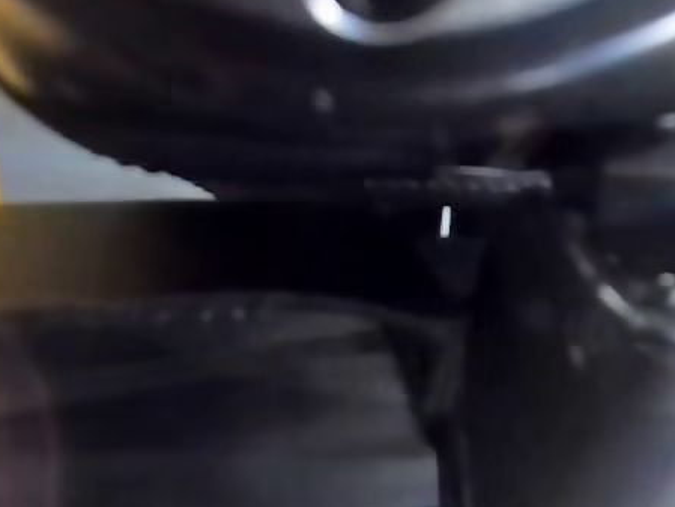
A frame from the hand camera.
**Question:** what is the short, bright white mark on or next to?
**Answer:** it's next to a dark surface, just under a pale jagged streak.

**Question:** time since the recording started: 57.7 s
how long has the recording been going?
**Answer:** 57.7 seconds

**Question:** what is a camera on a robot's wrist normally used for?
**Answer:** seeing what the gripper is doing

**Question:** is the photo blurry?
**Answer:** yes, most of the photo is blurry.

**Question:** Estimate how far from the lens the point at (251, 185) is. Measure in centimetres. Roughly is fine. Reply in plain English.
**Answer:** The estimated depth of the point at (251, 185) from the camera is 7 centimetres.

